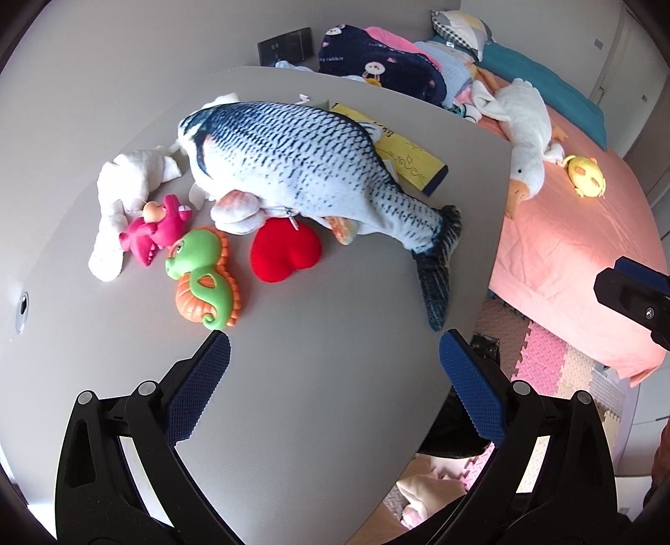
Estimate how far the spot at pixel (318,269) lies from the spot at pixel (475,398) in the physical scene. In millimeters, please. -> 133 millimeters.
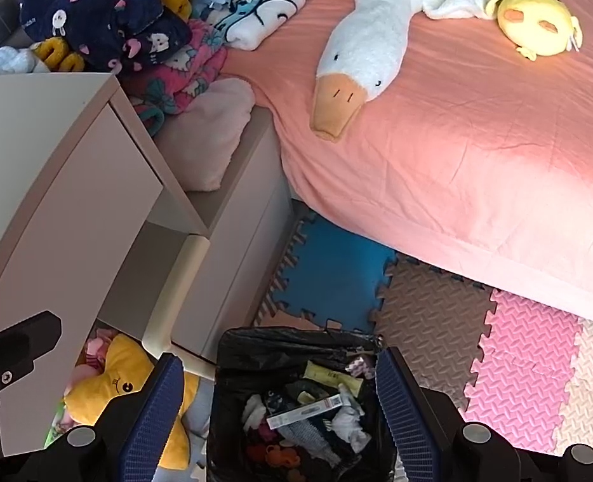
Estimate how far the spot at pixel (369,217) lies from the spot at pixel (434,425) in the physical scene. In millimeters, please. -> 802 millimeters.
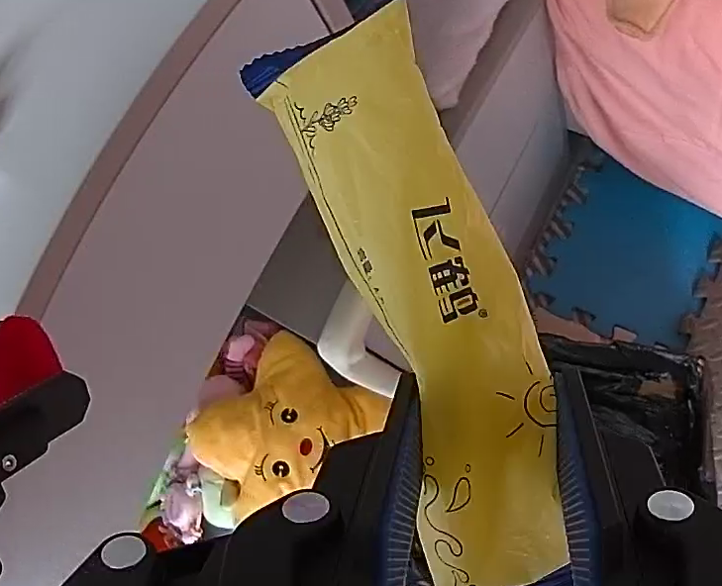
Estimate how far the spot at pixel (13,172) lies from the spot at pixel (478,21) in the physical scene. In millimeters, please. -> 475 millimeters.
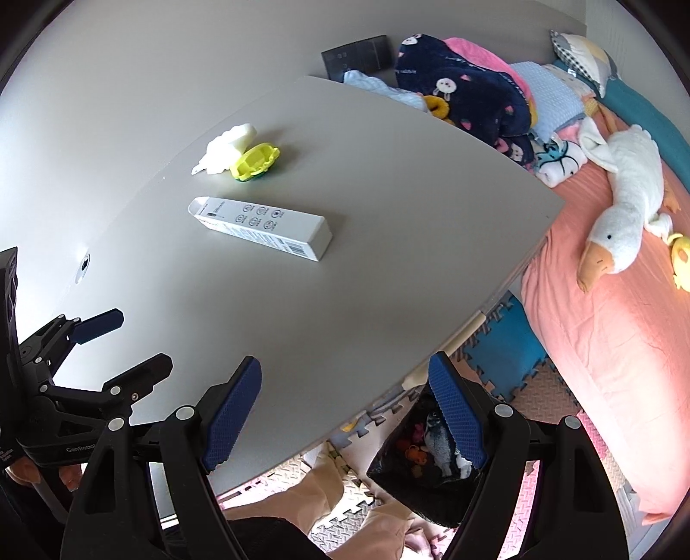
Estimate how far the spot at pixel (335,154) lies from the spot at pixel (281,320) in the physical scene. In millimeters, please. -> 184 millimeters.
